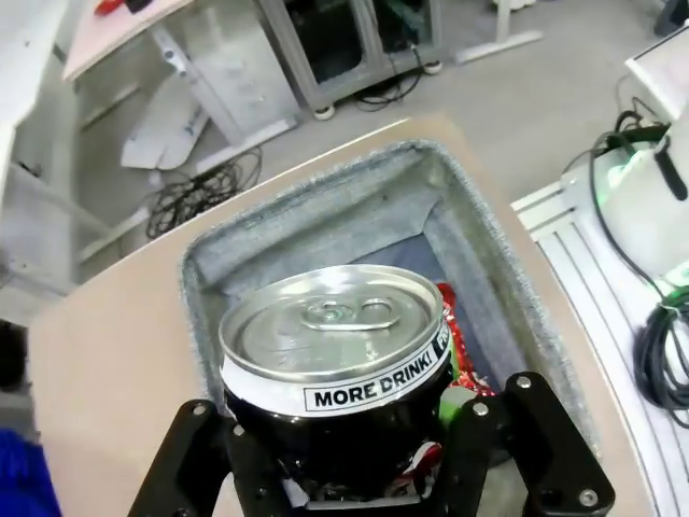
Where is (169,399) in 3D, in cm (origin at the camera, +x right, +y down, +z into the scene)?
(-16.8, 12.9, 33.4)

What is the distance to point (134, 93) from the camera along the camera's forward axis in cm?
187.6

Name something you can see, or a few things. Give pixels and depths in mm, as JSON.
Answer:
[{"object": "dark Pepsi can", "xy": [333, 355], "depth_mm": 101}]

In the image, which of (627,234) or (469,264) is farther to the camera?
(627,234)

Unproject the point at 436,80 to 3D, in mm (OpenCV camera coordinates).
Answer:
(377, -758, 1457)

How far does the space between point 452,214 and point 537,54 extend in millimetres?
1602

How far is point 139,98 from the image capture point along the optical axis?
1843 mm

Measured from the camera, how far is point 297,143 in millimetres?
1473

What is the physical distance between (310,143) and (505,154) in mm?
734

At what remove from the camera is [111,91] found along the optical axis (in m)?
1.949

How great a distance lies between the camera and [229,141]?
58.46 inches

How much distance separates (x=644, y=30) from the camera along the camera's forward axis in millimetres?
1360

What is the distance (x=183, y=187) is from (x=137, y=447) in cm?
137.9

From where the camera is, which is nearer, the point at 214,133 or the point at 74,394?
the point at 74,394

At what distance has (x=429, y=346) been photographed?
104 mm

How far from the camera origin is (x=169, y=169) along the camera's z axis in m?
1.564

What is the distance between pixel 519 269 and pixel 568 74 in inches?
63.83

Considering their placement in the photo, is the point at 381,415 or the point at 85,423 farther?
the point at 85,423
